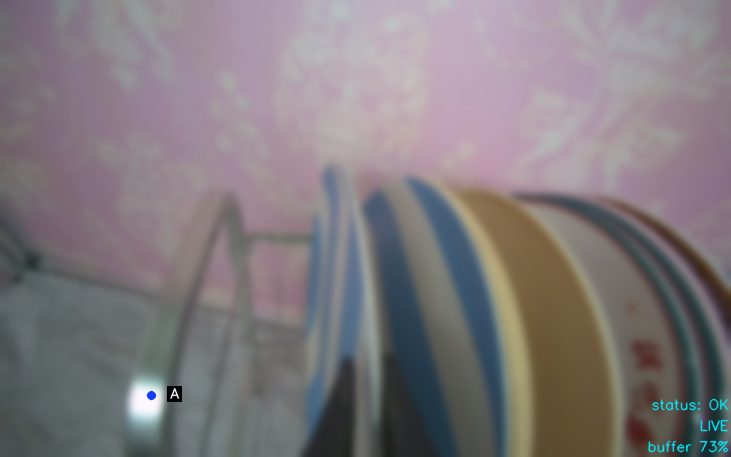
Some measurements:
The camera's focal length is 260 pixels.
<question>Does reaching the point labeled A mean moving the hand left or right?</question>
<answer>left</answer>
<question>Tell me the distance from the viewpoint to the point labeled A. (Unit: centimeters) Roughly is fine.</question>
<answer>10 cm</answer>
